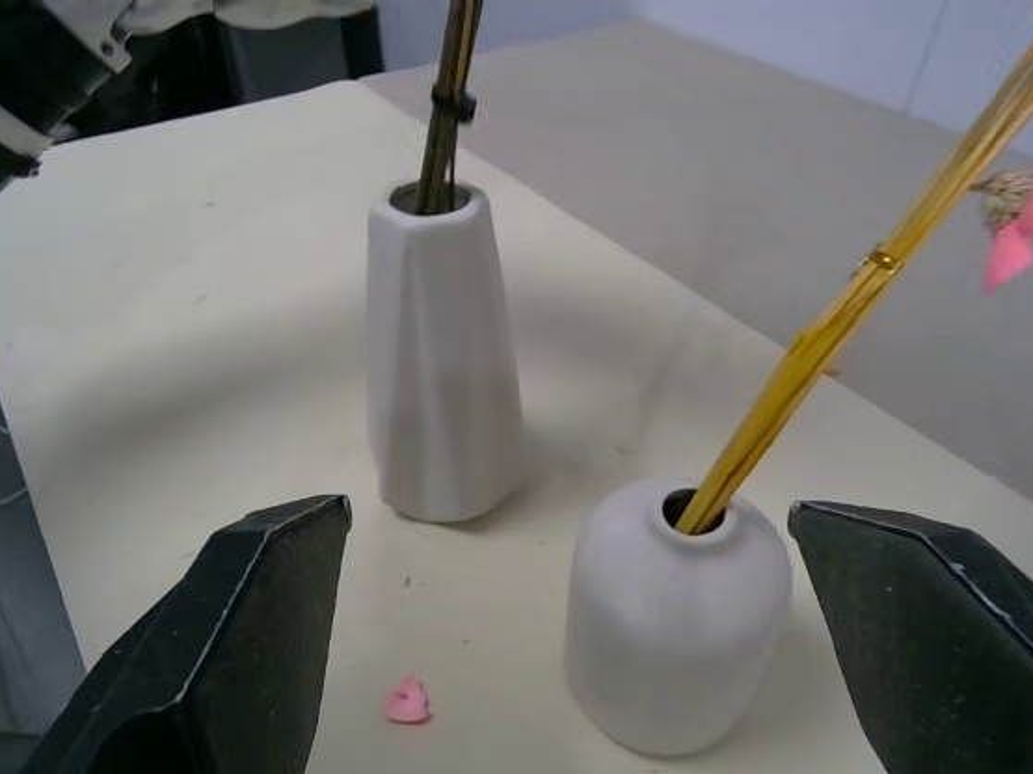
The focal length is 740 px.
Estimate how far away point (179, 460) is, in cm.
36.4
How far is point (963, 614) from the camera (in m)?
0.068
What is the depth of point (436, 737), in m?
0.262
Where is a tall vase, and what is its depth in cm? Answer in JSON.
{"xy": [447, 419], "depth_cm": 29.5}
